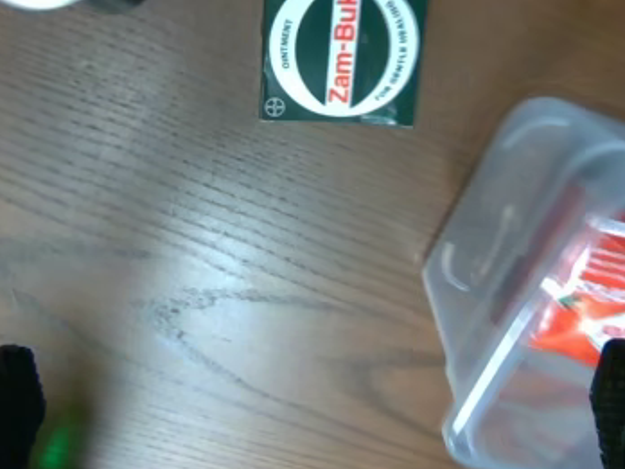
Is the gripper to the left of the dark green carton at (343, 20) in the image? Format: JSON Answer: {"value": true}
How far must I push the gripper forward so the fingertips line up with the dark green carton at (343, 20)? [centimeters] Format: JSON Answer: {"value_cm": 14.6}
